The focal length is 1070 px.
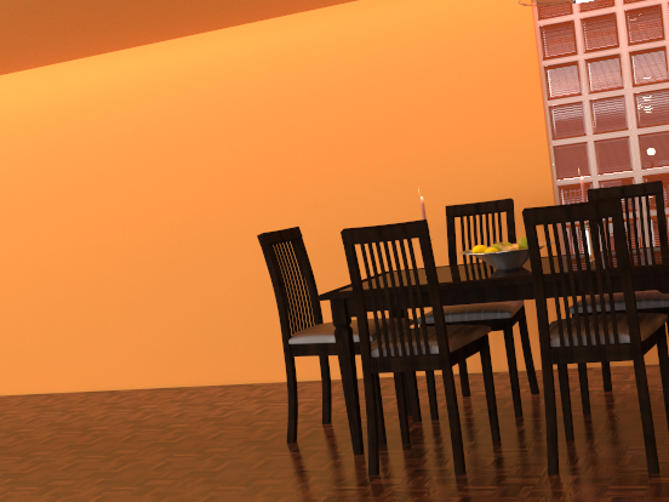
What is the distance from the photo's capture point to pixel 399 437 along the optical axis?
3.95m

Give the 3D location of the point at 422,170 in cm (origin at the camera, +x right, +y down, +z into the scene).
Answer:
(41, -37, 502)

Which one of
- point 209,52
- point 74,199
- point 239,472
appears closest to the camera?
point 239,472

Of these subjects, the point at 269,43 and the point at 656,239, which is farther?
the point at 269,43

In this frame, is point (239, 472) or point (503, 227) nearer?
point (239, 472)

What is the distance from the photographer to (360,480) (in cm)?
342

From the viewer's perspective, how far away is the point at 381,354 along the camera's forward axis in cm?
346

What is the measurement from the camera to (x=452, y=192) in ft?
16.3

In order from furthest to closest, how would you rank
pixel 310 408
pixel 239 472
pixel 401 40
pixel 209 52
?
pixel 209 52 > pixel 401 40 > pixel 310 408 > pixel 239 472

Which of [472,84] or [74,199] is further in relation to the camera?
[74,199]

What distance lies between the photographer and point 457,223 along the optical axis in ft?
16.3

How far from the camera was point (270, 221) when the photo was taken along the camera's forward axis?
17.5ft

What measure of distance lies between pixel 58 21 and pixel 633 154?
96.7 inches

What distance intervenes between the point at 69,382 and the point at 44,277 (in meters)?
0.60

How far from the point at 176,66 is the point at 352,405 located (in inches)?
95.5

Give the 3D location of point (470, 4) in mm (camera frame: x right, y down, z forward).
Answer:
(609, -1106, 4859)

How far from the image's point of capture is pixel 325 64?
5.15 meters

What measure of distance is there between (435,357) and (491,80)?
188 cm

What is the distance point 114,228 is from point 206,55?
41.7 inches

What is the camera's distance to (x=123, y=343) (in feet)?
18.8

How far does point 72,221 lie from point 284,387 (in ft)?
5.04

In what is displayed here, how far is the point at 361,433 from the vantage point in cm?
376

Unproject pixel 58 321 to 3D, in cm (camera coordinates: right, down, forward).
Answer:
(-153, 39, 589)
